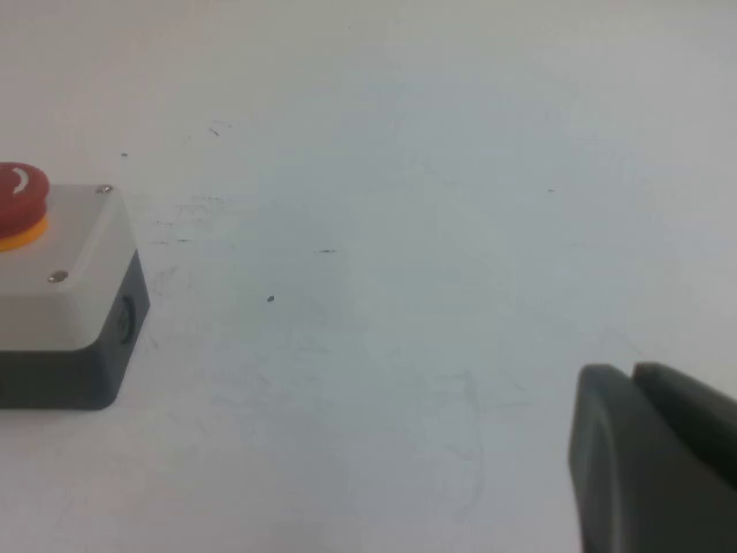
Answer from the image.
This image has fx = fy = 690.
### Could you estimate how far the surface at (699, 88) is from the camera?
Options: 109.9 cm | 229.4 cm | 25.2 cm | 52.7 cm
52.7 cm

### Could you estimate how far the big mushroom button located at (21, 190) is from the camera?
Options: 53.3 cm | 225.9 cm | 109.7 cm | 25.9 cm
25.9 cm

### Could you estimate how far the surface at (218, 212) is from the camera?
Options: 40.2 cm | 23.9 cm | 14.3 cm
40.2 cm

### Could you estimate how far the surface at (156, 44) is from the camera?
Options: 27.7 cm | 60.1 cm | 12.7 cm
60.1 cm

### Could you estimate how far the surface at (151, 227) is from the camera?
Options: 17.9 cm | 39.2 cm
39.2 cm

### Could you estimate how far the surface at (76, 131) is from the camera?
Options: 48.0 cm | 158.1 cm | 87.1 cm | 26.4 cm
48.0 cm

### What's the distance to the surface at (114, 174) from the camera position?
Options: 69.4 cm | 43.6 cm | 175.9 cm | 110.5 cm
43.6 cm

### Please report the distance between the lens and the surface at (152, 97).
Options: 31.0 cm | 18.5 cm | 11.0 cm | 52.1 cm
52.1 cm

